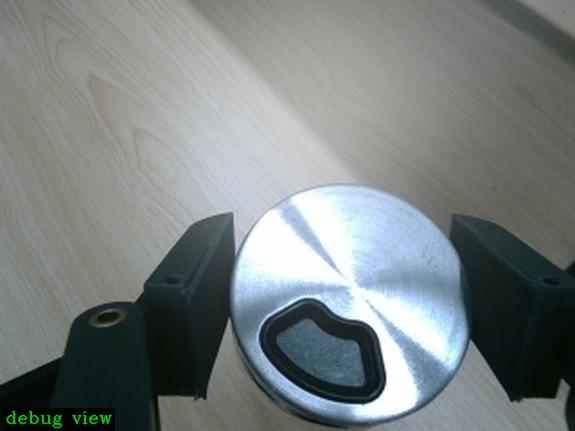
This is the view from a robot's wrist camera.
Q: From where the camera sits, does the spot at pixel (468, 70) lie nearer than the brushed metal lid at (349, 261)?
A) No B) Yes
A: A
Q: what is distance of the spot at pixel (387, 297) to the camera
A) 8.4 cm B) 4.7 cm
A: A
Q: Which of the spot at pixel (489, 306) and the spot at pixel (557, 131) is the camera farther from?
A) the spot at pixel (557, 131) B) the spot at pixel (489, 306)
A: A
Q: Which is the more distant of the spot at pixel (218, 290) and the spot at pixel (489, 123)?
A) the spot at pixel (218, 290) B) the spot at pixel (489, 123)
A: B
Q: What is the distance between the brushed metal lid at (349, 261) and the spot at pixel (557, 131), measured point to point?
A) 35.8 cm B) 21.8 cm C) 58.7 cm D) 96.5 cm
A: A
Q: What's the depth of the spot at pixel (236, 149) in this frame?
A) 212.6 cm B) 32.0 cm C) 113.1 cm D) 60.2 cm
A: B
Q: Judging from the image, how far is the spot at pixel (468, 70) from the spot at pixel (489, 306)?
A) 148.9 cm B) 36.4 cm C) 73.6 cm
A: B
